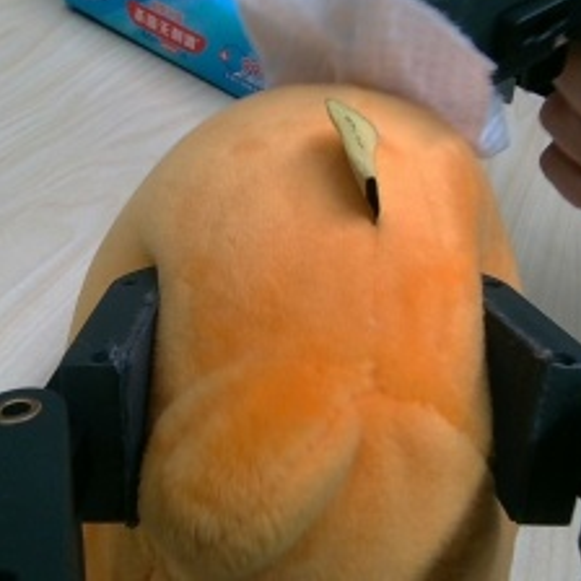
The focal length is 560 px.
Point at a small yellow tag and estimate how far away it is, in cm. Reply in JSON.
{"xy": [356, 146], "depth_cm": 7.9}
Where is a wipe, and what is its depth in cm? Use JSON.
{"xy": [341, 27], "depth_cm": 11.1}
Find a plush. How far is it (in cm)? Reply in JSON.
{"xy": [317, 481], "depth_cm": 6.7}
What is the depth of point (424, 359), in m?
0.07
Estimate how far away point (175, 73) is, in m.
0.35
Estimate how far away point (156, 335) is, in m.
0.08
